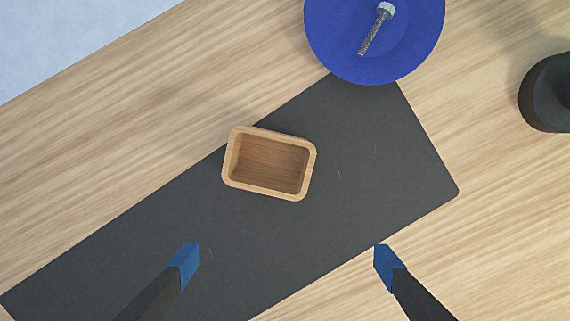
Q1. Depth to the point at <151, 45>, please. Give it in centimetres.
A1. The depth is 29.4 centimetres.

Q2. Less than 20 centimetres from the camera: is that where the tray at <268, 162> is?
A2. No

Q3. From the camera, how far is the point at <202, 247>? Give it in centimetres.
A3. That's 32.6 centimetres.

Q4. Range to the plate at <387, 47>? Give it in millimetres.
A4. Somewhere near 286 millimetres.

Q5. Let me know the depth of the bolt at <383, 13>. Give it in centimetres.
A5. That's 26.7 centimetres.

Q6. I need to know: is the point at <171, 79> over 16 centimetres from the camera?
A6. Yes

